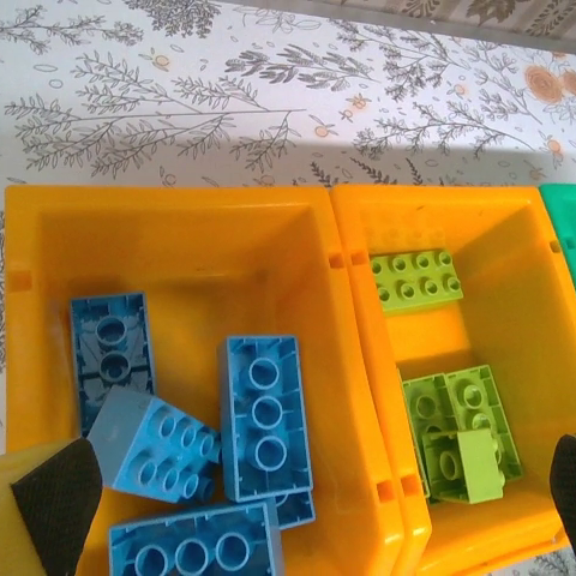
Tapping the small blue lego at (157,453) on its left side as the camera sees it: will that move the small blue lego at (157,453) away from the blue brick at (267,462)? no
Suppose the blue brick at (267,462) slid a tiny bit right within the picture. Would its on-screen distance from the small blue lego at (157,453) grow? yes
